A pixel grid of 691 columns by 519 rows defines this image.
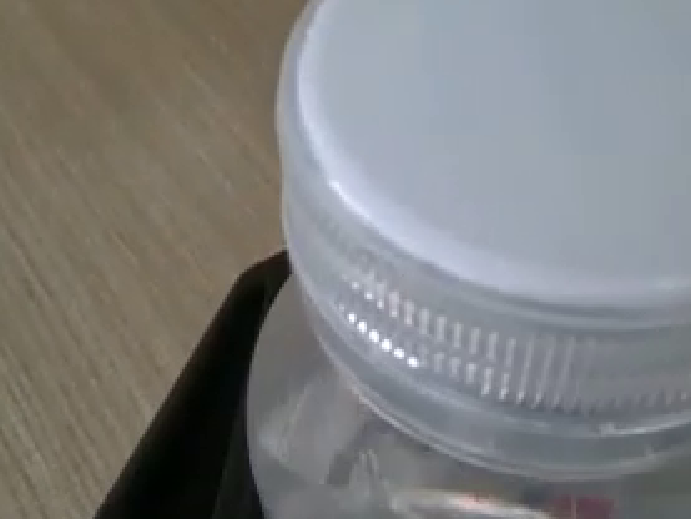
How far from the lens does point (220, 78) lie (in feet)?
0.91

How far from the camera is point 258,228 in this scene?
0.25 meters

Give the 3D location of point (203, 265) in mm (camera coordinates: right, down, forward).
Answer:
(-41, 2, 245)

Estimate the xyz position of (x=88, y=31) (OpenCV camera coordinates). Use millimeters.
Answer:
(-87, -78, 293)

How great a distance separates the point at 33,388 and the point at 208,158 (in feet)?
0.28

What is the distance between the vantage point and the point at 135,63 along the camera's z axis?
0.932 ft

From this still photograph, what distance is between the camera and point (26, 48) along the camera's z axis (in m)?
0.29

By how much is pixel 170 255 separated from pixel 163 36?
86mm

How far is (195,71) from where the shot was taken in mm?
281

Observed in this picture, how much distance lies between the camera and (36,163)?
0.882 feet

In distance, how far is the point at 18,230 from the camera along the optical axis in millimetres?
257

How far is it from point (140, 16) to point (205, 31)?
2.4 cm

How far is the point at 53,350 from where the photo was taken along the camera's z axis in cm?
23.7

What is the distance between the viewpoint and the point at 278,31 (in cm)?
28.6

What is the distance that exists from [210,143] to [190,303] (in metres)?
0.06

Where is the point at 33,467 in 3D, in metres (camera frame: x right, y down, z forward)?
(-0.083, 0.056, 0.221)

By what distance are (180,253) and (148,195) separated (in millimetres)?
24
